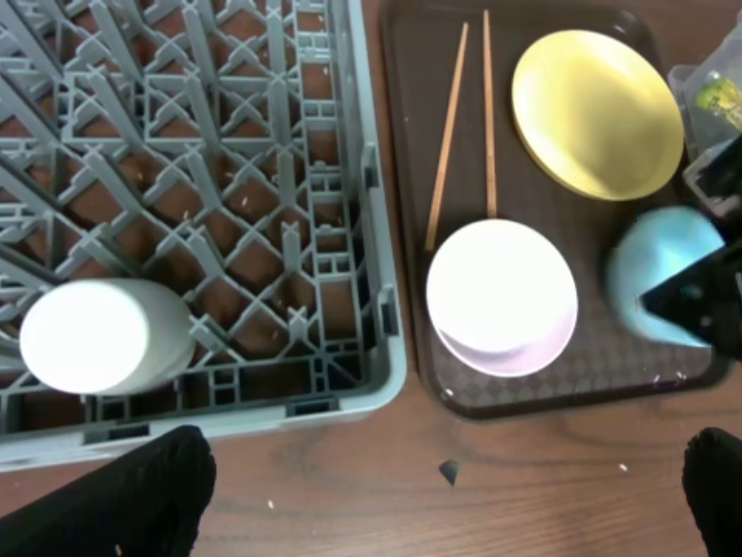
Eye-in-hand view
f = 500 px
Tell me the distance from the camera to the small dark chip.
Options: 18.1 cm | 37.9 cm | 8.6 cm
37.9 cm
Width of the white cup please.
Options: 1.5 cm | 5.9 cm | 2.9 cm | 0.7 cm
5.9 cm
